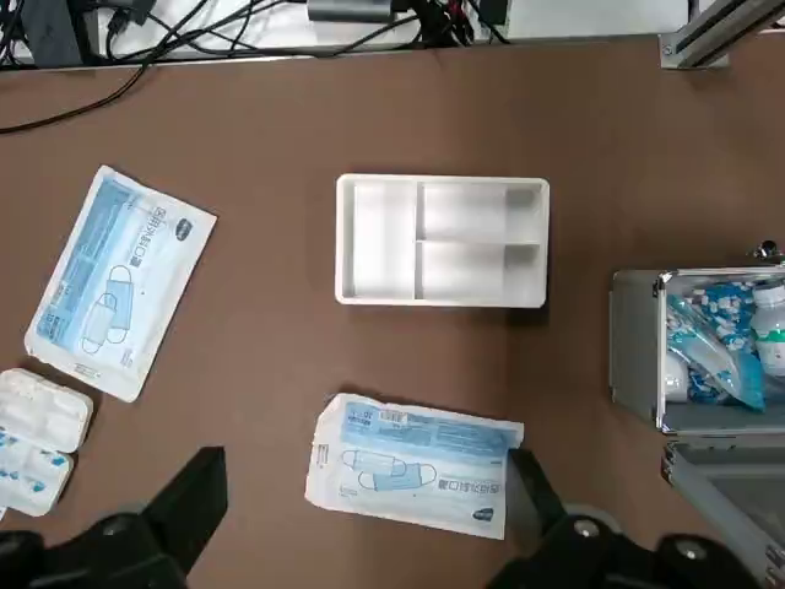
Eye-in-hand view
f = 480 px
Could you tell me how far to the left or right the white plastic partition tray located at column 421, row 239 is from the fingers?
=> Right: 1.3 in
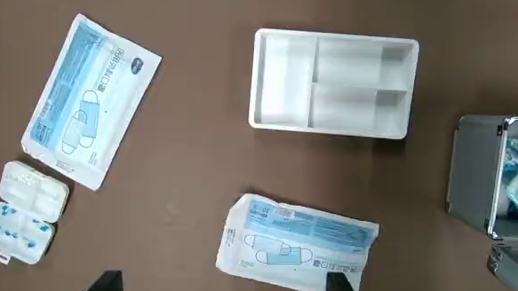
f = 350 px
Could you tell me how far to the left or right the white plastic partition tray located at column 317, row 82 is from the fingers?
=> Right: 4.5 in
